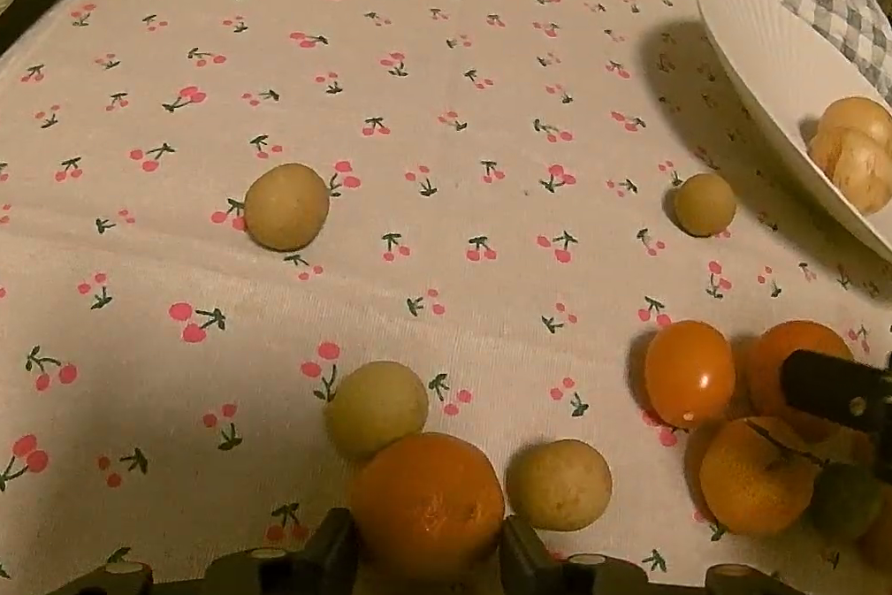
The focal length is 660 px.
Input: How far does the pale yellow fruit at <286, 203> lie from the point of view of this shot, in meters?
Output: Around 0.195 meters.
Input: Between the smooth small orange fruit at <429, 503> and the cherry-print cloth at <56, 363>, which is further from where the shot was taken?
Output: The cherry-print cloth is further away.
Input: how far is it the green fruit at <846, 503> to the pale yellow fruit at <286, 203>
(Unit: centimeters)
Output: Somewhere around 21.2 centimeters.
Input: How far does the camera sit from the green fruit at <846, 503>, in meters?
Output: Its depth is about 0.191 meters.
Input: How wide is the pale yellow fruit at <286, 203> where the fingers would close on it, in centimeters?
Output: Somewhere near 2.9 centimeters.
